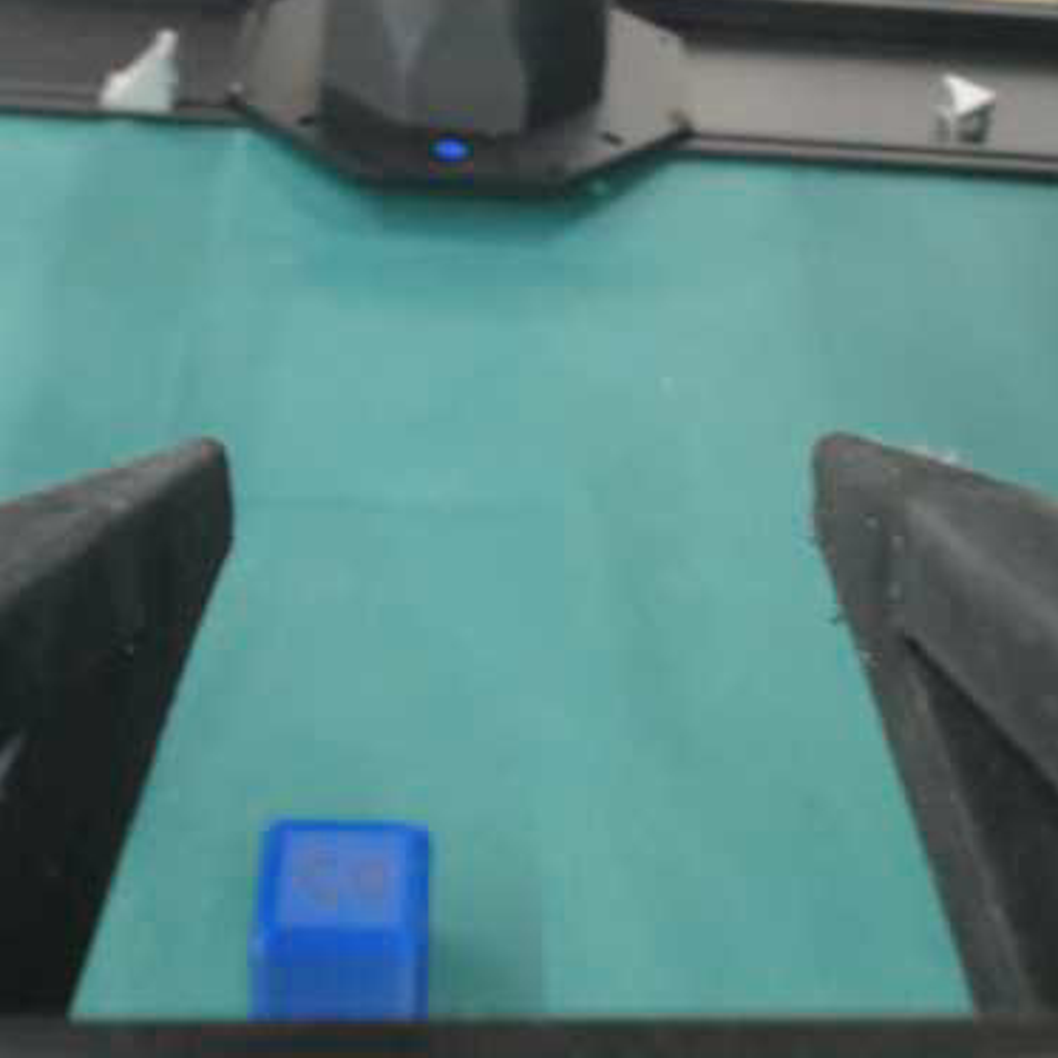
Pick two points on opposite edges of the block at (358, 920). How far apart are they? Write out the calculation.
Real size ≈ 3.7 cm
Endpoints: (253, 920), (429, 920)
Apparent size = 429 − 253 = 176 px
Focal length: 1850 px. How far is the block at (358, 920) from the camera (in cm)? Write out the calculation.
Depth = focal length × real size / apparent size = 1850 × 3.7 / 176 = 38.9 cm
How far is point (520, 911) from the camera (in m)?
0.47
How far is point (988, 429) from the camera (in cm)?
65.3
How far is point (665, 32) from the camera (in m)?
0.81
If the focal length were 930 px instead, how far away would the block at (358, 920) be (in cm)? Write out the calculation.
Depth = focal length × real size / apparent size = 930 × 3.7 / 176 = 19.6 cm
